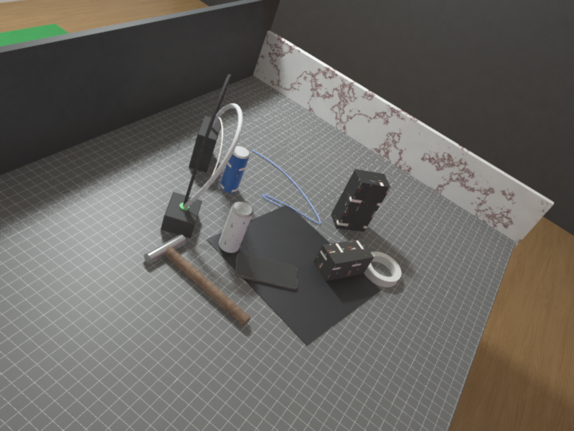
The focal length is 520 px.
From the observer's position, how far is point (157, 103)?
1.610m

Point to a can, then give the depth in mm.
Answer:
(235, 227), 1235 mm

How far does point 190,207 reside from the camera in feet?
4.253

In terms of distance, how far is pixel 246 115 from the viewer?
1.819 meters

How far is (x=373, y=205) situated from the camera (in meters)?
1.481

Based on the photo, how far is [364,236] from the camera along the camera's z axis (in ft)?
5.041

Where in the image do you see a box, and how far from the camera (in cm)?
(360,200), 145.7 cm

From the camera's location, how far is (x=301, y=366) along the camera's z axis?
1123 mm

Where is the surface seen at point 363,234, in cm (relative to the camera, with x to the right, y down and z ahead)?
(22.9, 5.7, 154.3)

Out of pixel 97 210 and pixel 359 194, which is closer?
pixel 97 210

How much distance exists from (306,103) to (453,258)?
0.816 m

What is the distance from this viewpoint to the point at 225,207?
142.3 centimetres

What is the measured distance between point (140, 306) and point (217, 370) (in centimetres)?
21.5

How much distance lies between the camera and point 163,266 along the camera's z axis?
47.11 inches

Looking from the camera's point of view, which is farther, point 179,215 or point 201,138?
point 201,138

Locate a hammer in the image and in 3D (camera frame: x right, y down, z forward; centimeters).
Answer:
(195, 276), at (-20.9, 13.9, 117.8)

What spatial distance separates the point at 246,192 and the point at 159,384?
66.1cm

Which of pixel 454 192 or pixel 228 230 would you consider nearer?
pixel 228 230

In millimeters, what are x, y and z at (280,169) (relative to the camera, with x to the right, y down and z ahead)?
(-22, -147, 1637)

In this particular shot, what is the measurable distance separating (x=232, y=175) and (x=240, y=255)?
25.2 cm
